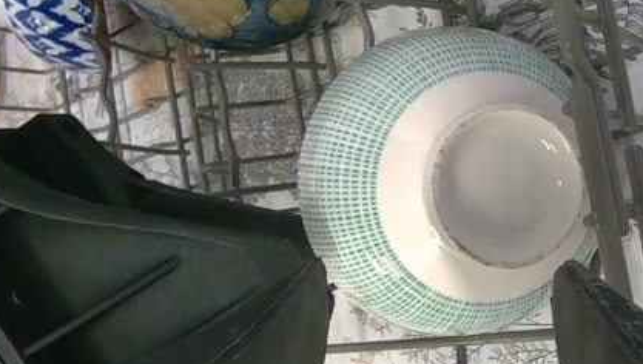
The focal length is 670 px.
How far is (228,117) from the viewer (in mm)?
406

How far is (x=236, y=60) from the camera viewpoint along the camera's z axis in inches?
15.67

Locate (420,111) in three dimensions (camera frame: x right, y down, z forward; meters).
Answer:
(0.030, -0.021, 0.200)

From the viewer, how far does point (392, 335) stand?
0.325 m

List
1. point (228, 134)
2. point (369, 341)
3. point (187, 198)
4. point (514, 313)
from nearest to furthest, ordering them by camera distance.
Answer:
point (514, 313) → point (187, 198) → point (369, 341) → point (228, 134)

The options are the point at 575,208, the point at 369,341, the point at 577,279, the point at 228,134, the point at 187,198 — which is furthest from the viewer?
the point at 228,134

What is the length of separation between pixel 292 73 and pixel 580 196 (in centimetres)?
20.5

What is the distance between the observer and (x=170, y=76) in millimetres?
433

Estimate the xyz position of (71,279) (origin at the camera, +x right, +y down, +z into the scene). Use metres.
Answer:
(-0.072, 0.029, 0.213)

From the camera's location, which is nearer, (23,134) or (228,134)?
(23,134)

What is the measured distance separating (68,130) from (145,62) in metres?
0.206

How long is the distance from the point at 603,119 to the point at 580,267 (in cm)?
5.2

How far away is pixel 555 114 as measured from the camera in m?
0.199

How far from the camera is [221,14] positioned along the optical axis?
11.09 inches

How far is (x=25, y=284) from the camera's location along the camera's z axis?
8.44 inches

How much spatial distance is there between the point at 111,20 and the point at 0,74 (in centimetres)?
21.1

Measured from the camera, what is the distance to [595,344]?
3.88 inches

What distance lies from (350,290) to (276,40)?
13.2 centimetres

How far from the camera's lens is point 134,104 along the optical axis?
0.475 m

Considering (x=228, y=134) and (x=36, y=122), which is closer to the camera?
(x=36, y=122)

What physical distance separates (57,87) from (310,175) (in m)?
0.359

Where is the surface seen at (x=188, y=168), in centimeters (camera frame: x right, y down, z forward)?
(-7.9, -0.8, 43.5)

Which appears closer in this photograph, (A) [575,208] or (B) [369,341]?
(A) [575,208]
